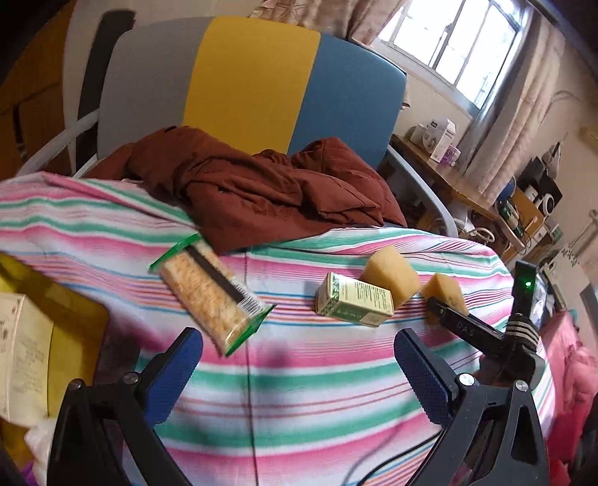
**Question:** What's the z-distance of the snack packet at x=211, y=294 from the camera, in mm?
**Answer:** 167 mm

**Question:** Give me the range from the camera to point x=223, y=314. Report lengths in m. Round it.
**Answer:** 0.16 m

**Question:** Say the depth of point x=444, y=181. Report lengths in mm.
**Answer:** 714 mm

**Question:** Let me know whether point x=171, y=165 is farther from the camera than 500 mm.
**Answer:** No

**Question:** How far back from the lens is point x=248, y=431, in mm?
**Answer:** 125 mm

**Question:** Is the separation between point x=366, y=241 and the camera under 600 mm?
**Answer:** Yes

